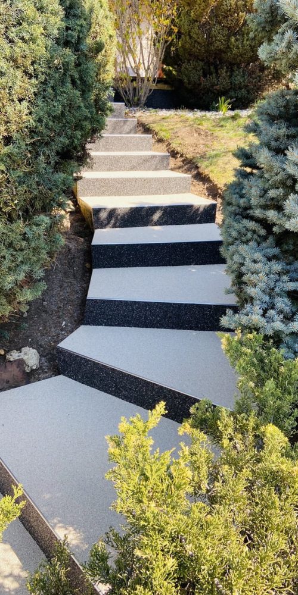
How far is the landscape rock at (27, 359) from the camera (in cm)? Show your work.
Endpoints: (5, 359), (39, 359)
Real span ≈ 21.1 cm
Span in pixels = 39 - 5 = 34 px
Focal length ≈ 390 px
Depth = focal length * real span / span in pixels = 390 * 21.1 / 34 = 242.0 cm
